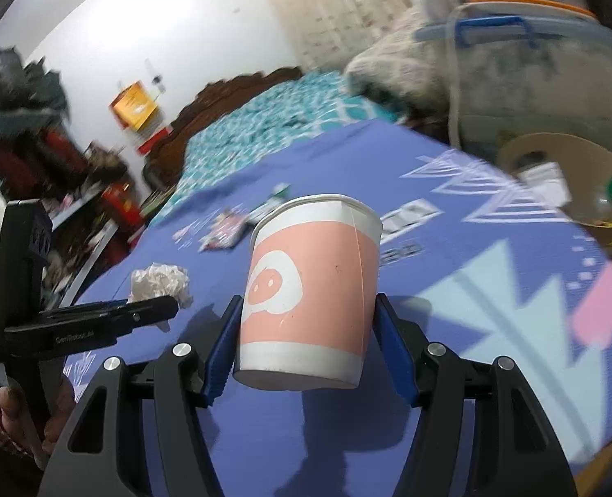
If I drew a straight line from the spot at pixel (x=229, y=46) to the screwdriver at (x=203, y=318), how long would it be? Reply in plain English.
I don't see any screwdriver in this image.

